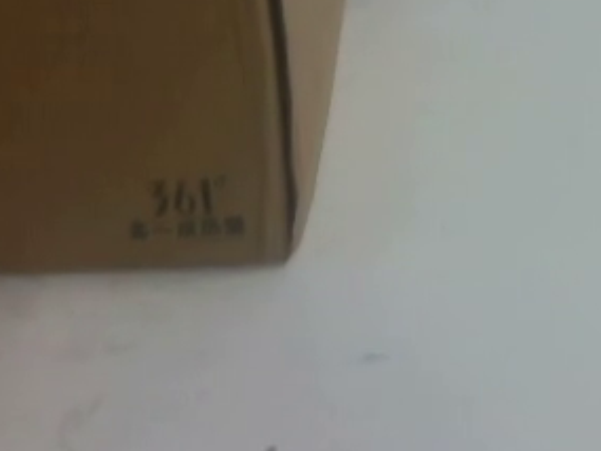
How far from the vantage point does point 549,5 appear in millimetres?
573

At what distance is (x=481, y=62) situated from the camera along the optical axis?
20.96 inches

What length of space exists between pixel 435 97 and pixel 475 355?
0.16 m

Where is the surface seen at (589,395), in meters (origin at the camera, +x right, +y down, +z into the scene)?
(0.083, 0.049, 0.361)

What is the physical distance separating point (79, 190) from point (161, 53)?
57 mm

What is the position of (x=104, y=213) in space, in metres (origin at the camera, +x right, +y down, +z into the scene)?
(-0.061, -0.004, 0.409)

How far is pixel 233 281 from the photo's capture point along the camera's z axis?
0.42 m

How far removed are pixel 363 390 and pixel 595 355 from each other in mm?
71

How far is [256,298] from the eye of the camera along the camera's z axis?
411 millimetres

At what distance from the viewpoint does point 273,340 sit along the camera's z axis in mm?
393

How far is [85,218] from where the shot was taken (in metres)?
0.41

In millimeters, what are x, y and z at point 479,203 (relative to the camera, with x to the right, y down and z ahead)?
(63, -8, 445)

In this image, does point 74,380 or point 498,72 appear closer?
point 74,380

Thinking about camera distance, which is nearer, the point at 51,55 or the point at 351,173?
the point at 51,55

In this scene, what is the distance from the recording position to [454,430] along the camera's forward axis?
35.4 cm

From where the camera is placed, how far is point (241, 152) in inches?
15.53

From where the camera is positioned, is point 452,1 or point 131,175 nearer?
point 131,175

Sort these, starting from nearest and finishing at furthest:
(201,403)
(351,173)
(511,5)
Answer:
(201,403) < (351,173) < (511,5)

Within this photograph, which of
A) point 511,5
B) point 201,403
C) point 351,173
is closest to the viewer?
point 201,403

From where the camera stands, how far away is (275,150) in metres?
0.40

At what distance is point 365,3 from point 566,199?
0.18m

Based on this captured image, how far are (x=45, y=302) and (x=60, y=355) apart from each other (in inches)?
1.12

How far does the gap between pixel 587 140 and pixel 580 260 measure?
7.7 centimetres
